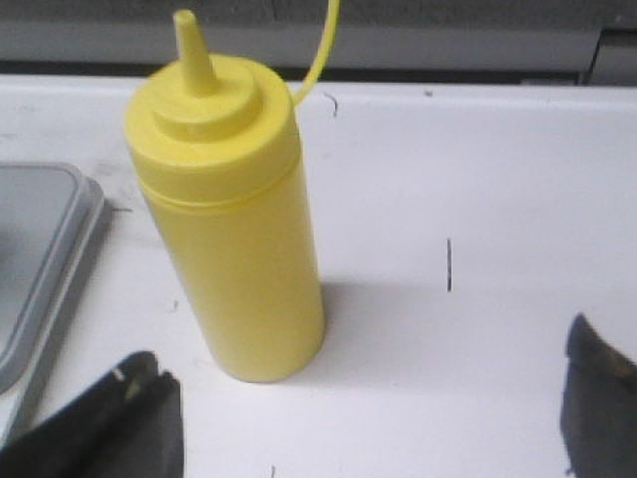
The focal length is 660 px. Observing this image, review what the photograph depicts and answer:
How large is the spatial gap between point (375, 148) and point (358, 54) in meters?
0.079

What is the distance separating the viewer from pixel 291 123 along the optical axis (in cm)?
23.2

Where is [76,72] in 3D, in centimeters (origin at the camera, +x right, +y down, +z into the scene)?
(-18.5, -12.8, 51.4)

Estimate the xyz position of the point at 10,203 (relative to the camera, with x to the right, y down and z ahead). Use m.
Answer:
(-0.173, -0.020, 0.383)

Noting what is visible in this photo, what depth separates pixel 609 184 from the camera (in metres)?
0.407

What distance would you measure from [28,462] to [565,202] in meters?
0.374

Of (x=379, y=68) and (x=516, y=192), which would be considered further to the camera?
(x=379, y=68)

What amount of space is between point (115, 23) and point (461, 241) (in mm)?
283

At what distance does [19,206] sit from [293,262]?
0.192 metres

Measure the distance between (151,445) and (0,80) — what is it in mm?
487

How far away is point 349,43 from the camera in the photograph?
462mm

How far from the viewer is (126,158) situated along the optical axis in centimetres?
45.3

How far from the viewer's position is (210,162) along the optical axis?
0.711 ft

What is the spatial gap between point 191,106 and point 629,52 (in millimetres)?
352

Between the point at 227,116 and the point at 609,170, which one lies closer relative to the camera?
the point at 227,116

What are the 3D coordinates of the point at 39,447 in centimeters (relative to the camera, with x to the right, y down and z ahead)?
(-3.4, 2.5, 8.4)

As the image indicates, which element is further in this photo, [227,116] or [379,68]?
[379,68]

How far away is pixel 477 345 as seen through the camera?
346 mm

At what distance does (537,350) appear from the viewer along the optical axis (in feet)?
1.121

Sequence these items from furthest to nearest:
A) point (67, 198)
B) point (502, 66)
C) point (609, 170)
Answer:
point (502, 66) > point (609, 170) > point (67, 198)

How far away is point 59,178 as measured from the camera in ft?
1.293

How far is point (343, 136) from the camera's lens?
450 millimetres

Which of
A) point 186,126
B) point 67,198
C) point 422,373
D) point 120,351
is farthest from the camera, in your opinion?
point 67,198
